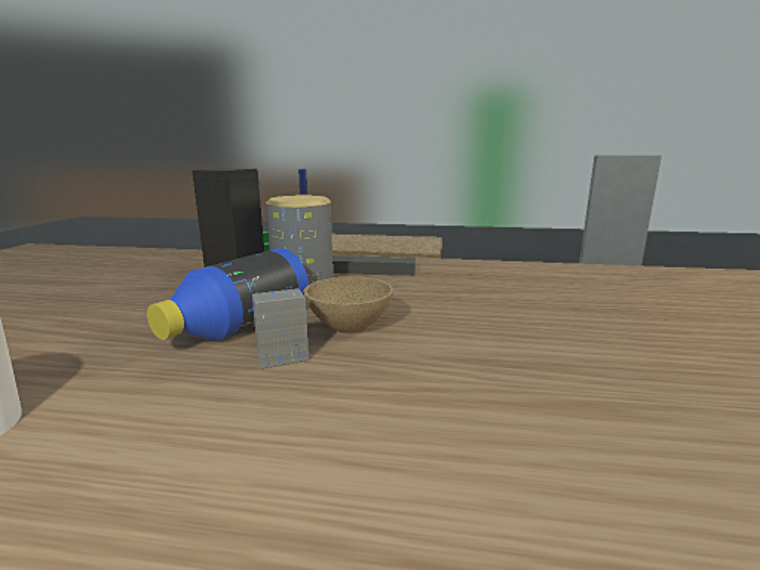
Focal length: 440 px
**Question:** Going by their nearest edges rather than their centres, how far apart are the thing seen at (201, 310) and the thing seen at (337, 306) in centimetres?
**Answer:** 1.4 centimetres

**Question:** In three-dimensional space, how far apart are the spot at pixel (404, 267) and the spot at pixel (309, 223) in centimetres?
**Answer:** 16.2 centimetres

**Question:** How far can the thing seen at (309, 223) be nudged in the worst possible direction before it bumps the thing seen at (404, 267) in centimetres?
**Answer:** 3.4 centimetres

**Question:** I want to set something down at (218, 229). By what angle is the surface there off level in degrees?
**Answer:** 90 degrees

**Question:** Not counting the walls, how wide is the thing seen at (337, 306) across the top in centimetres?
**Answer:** 7.8 centimetres

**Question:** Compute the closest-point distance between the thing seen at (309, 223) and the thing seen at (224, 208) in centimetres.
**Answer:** 0.8 centimetres

